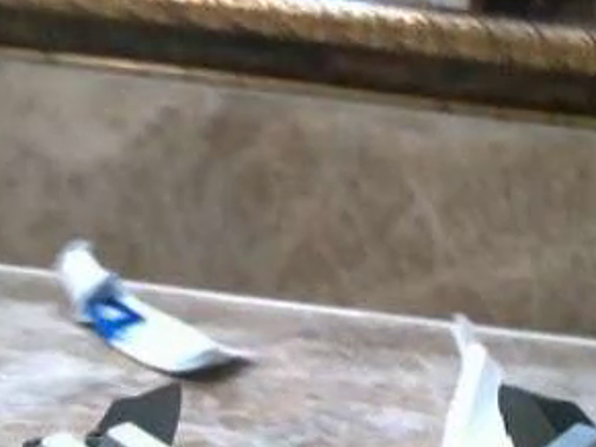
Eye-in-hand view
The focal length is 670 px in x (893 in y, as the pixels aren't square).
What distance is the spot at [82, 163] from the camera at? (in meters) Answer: 0.510 m
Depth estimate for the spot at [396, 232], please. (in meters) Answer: 0.506 m
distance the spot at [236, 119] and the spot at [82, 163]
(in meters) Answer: 0.121 m
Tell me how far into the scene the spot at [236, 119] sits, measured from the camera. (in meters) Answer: 0.498 m
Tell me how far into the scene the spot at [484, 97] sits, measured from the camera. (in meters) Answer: 0.487 m
